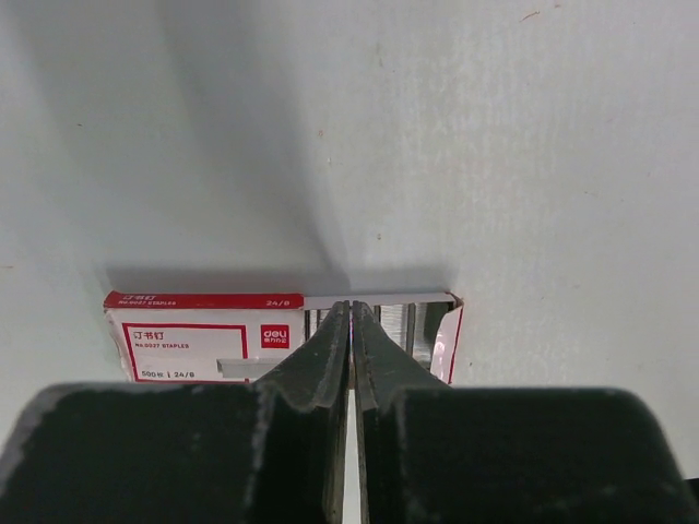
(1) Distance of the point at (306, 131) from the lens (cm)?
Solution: Approximately 13 centimetres.
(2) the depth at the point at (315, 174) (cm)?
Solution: About 14 centimetres from the camera.
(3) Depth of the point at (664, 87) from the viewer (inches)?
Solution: The camera is 5 inches from the point at (664, 87).
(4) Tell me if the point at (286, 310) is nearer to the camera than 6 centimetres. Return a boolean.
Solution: False
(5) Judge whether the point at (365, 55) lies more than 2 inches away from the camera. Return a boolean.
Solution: True
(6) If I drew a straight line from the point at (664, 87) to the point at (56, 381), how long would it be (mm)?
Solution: I get 244 millimetres.
